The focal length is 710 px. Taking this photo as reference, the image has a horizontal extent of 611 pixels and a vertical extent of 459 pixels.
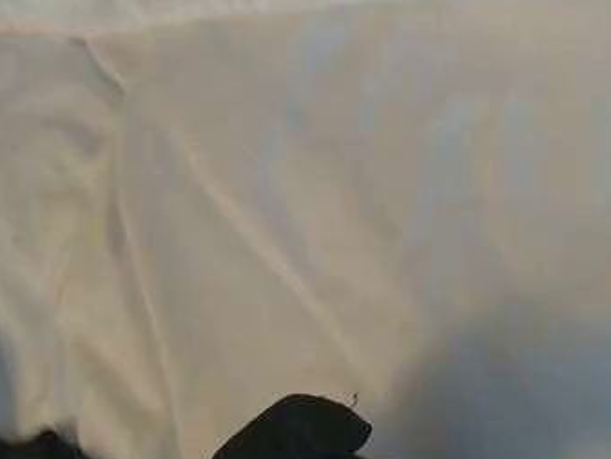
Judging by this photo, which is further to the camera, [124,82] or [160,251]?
[124,82]

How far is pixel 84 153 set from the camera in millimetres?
554

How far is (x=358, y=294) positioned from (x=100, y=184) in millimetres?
273

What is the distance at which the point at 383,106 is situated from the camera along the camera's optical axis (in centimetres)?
31.2

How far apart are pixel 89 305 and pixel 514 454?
0.31m

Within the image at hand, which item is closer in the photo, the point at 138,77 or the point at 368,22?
the point at 368,22

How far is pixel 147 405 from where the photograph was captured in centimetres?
37.6

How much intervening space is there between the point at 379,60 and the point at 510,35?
69 mm

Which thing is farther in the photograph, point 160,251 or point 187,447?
point 160,251

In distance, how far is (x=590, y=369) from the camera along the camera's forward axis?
0.21 m

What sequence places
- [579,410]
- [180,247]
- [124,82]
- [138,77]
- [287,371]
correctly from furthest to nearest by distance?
1. [124,82]
2. [138,77]
3. [180,247]
4. [287,371]
5. [579,410]

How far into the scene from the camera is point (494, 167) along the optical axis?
0.26 metres

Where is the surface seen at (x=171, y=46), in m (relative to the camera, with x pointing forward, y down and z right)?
(0.475, -0.117, -0.087)

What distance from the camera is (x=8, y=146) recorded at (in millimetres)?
676

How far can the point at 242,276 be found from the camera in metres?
0.35

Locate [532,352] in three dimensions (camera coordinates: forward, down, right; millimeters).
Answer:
(227, 40, 74)

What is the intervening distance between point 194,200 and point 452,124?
164 millimetres

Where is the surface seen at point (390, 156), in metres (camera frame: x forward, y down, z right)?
(0.301, -0.030, 0.036)

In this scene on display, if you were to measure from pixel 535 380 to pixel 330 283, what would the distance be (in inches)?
4.18

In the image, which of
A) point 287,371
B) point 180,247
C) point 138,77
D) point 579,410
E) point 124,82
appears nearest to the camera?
point 579,410

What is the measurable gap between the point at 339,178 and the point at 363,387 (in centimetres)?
9.5

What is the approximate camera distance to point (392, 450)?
10.15 inches

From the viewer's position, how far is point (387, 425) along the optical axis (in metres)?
0.26
